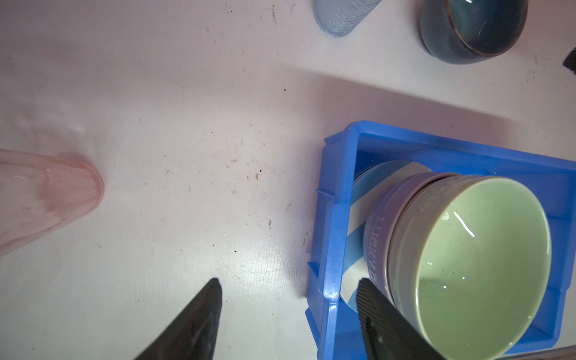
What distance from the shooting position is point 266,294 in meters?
0.282

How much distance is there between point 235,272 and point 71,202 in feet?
0.597

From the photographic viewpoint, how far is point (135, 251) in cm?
24.1

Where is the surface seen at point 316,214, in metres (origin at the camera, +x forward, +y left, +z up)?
(0.284, -0.038, -0.049)

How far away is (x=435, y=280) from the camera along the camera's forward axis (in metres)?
0.229

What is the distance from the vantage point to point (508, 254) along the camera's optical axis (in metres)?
0.201

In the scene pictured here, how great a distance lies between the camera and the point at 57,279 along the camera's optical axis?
0.739ft

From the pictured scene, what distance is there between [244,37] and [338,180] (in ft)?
0.684

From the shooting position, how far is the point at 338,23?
258 millimetres

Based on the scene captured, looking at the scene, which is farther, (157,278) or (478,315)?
(157,278)

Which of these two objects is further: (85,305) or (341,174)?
(85,305)

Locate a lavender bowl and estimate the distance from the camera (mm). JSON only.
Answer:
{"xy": [379, 224], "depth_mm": 198}

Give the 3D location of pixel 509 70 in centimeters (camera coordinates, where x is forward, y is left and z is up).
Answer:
(36.6, -39.9, 18.0)

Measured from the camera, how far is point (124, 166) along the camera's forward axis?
0.767 feet

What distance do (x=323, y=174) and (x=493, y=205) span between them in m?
0.174

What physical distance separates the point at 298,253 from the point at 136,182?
8.78 inches

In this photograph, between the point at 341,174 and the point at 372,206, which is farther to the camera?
the point at 372,206

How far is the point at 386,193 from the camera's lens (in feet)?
0.702
